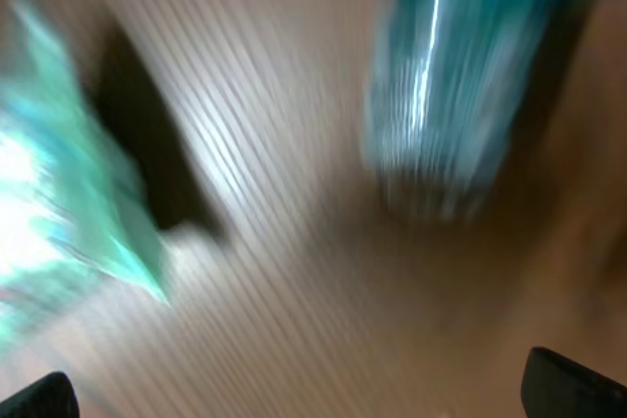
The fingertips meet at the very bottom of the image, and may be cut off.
Find the distance between the green packet and the camera.
The camera's distance to the green packet comes out to 124 mm.

what's the side-to-side gap from the fingers to the green packet
Laterally, the green packet lies away from the gripper tips by 80 mm to the left.

Self-check: in my camera frame, up or down to aim at the green packet?
To line up on the green packet, the camera view shows the gripper should go up.

